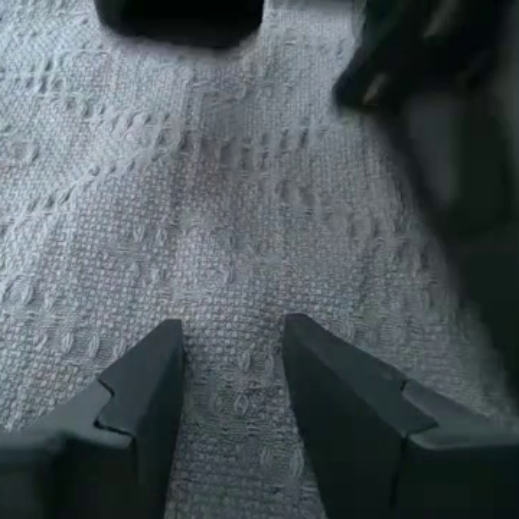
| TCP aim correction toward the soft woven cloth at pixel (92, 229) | Left by 4 centimeters / up by 2 centimeters. |
